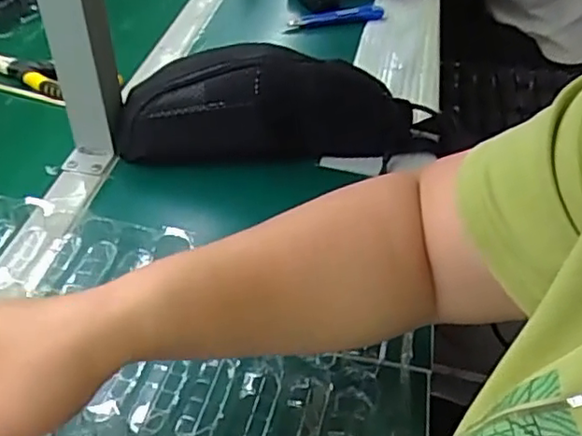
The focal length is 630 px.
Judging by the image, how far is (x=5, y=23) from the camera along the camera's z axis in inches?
30.80

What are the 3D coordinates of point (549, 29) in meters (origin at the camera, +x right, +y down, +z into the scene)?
(0.430, -0.314, 1.049)

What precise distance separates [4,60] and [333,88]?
0.392m

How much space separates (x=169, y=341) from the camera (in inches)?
12.88

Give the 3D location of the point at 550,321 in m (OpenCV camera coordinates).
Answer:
(0.108, 0.043, 0.265)

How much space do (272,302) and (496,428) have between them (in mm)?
133

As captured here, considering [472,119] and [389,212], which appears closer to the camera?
[389,212]

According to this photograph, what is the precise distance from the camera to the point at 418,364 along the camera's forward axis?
435mm

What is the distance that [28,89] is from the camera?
677mm

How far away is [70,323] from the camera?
0.956ft

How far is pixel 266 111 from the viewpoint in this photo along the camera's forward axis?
551mm

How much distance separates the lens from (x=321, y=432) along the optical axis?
39.7 cm

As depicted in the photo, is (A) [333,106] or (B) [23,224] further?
(A) [333,106]

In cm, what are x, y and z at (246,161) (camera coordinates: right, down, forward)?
(-4.2, -5.2, 58.2)

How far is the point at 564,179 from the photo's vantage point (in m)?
0.281

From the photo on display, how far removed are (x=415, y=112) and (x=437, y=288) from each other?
0.286 m

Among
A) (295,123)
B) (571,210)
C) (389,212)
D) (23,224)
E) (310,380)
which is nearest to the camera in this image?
(571,210)

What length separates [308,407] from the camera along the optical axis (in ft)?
1.344

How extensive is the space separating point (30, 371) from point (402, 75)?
1.750ft

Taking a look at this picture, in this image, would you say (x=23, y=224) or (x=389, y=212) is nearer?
(x=389, y=212)

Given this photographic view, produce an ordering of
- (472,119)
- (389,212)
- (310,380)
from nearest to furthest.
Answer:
(389,212) < (310,380) < (472,119)

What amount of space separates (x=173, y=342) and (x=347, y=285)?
102mm

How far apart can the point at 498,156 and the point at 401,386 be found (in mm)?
172
